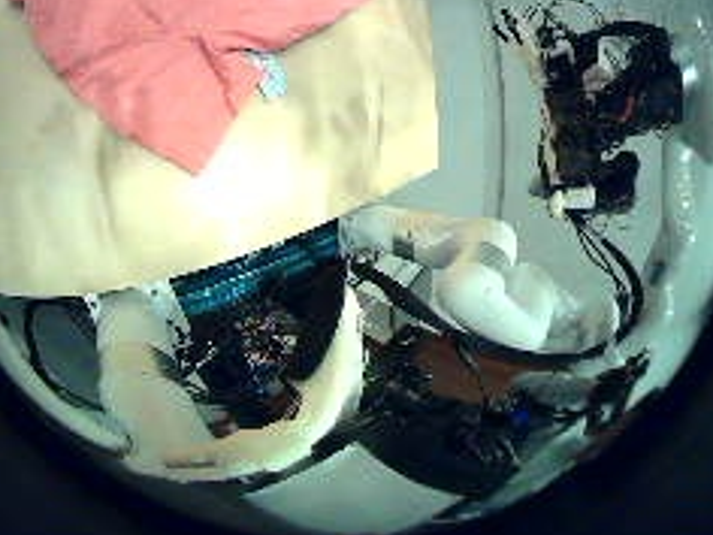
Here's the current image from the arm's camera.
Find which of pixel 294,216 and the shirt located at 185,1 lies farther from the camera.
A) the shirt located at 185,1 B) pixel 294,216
B
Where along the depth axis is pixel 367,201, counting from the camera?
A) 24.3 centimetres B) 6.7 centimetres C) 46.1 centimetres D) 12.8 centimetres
C
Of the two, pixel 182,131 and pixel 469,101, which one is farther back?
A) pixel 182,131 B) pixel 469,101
B
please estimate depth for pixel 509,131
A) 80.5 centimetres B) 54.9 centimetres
A
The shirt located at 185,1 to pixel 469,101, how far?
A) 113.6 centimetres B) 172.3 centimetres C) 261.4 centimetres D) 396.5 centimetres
A
